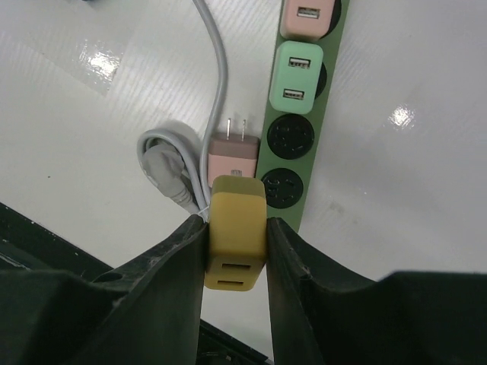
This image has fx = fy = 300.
Question: Using screen coordinates where y increases downward, is the dy needed to move a cursor from the green power strip to the teal adapter positive or negative?
[A] negative
[B] positive
Answer: A

Question: Suppose you skip the yellow plug except when it is nearer the camera than the green power strip. Do you skip the yellow plug?
[A] no
[B] yes
Answer: A

Question: If rows were numbered upward starting from the bottom edge, which of the green power strip or the teal adapter would be in a lower-numbered row?
[A] the teal adapter
[B] the green power strip
Answer: B

